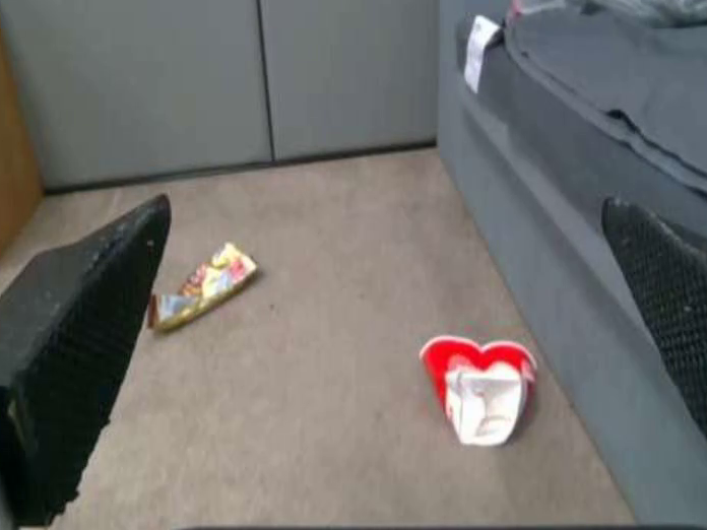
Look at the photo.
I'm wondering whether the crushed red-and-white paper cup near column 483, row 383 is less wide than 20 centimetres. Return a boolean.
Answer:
true
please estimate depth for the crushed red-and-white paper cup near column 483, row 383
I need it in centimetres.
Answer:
The depth is 65 centimetres.
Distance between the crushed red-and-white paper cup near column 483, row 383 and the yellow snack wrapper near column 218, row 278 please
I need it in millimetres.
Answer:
I'd say 507 millimetres.
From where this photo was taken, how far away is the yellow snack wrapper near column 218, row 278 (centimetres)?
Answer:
That's 93 centimetres.
